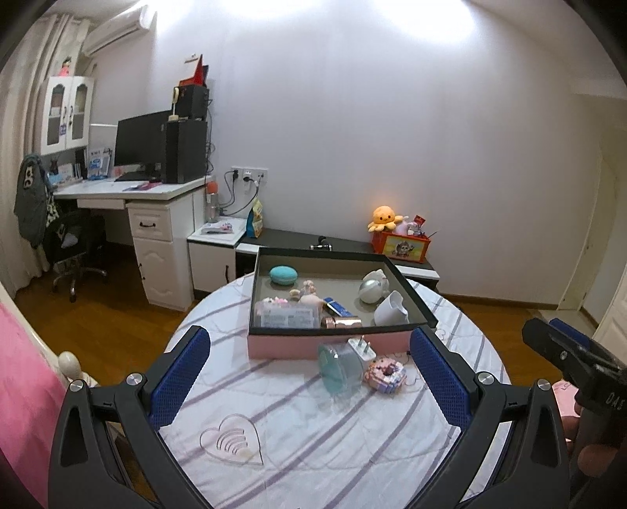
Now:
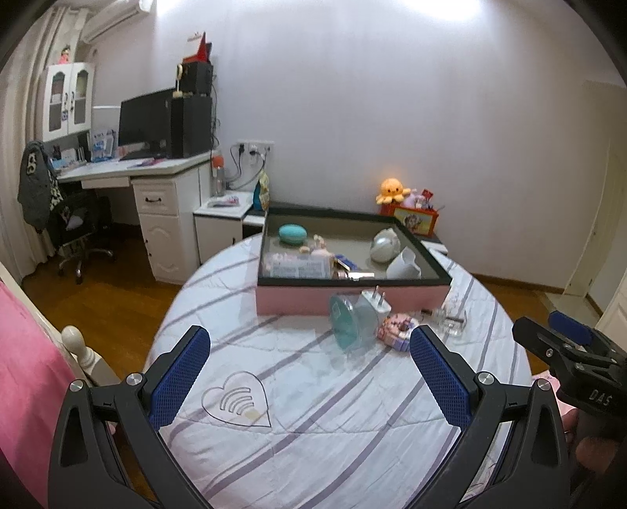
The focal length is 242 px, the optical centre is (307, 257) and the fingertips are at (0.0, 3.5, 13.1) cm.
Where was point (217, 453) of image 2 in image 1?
[215, 486]
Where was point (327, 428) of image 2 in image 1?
[314, 465]
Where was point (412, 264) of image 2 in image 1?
[399, 308]
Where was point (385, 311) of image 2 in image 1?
[369, 358]
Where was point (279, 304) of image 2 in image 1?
[270, 350]
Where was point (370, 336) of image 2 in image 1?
[355, 381]
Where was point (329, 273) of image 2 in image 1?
[317, 319]
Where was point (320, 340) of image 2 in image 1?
[308, 385]
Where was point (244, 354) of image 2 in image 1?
[237, 398]
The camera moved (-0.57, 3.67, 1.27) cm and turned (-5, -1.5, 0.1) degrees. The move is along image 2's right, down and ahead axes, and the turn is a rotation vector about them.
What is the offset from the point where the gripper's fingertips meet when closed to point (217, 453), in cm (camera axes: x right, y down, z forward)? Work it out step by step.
Same point in image 1: (215, 486)
Lens distortion: too large to triangulate
Depth by eye ≈ 14.2 cm
Right of the camera ≈ -7.5 cm
Down from the camera ≈ 16.3 cm
Offset = (right, down, depth) - fingertips = (-7.5, 16.3, 14.2) - (0.0, 3.5, 13.1) = (-7.5, 12.8, 1.1) cm
Between the fingers? no
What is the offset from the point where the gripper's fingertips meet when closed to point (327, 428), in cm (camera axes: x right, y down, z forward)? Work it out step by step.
Same point in image 1: (314, 465)
Lens distortion: too large to triangulate
Depth by eye ≈ 17.7 cm
Right of the camera ≈ 1.8 cm
Down from the camera ≈ 15.3 cm
Offset = (right, down, depth) - fingertips = (1.8, 15.3, 17.7) - (0.0, 3.5, 13.1) = (1.8, 11.8, 4.6) cm
Between the fingers? no
